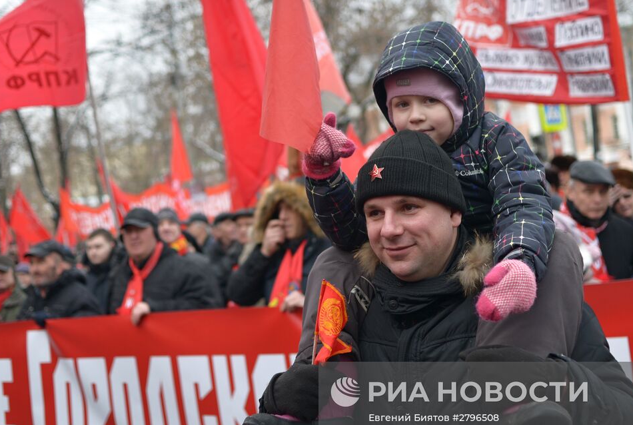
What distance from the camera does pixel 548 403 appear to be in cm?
159

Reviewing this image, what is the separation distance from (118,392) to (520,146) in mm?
3688

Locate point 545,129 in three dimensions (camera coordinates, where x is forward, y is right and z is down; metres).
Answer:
(18.01, 5.35, -1.94)

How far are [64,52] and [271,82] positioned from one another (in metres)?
4.15

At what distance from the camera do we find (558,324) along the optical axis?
1808mm

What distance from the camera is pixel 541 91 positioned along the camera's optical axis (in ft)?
19.5

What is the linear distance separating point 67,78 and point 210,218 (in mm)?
10562

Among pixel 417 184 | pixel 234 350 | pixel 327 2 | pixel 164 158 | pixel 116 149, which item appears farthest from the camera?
pixel 116 149

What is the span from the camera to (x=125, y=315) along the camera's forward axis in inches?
202

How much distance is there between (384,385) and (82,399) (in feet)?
12.1

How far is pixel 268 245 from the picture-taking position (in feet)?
16.2

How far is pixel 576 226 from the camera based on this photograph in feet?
17.2

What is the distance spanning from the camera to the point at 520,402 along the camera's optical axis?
5.48ft

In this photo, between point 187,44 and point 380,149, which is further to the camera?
point 187,44

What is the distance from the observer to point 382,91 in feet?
7.50

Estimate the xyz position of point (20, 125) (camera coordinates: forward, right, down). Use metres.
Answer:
(22.27, -8.53, -2.51)

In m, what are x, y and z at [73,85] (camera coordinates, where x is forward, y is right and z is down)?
(6.09, -1.92, -1.00)

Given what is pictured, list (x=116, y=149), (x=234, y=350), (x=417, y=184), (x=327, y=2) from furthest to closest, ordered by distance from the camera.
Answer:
1. (x=116, y=149)
2. (x=327, y=2)
3. (x=234, y=350)
4. (x=417, y=184)

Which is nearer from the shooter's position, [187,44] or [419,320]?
[419,320]

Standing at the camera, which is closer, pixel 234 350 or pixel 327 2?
pixel 234 350

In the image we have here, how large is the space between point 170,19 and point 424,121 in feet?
83.1

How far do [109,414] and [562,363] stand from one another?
398 centimetres

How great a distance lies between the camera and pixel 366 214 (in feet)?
6.58
